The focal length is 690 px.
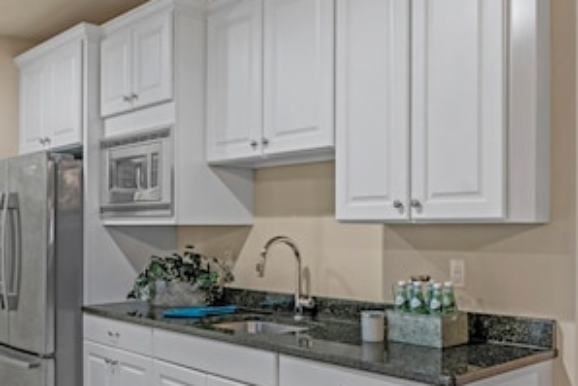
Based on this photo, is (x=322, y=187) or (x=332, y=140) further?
(x=322, y=187)

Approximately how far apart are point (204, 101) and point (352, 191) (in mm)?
1203

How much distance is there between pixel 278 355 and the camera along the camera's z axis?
2.59 meters

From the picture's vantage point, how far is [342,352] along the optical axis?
2.42 metres

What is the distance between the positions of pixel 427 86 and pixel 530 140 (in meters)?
0.41

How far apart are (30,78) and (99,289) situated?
1.56m

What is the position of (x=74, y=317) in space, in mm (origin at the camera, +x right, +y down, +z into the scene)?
(-1216, 706, 3867)

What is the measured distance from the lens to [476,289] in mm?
2614

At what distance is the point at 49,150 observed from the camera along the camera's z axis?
436cm

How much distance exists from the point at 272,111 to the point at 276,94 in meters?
0.08

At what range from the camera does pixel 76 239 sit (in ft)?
12.7

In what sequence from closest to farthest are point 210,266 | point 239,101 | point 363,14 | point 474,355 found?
point 474,355 → point 363,14 → point 239,101 → point 210,266

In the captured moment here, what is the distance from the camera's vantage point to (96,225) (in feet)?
13.0

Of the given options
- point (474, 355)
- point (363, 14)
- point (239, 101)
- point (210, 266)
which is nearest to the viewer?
point (474, 355)

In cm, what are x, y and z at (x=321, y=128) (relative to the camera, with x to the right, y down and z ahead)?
(14, -27, 296)

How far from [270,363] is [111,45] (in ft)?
7.33

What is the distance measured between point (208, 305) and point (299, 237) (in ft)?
2.26

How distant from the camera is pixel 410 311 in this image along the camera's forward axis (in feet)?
8.33

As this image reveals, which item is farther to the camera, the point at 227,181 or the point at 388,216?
the point at 227,181

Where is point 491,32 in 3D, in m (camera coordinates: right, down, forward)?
(0.68, -0.54, 2.33)

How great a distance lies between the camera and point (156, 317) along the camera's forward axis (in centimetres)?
339

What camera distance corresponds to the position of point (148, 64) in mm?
3699

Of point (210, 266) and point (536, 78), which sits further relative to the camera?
point (210, 266)
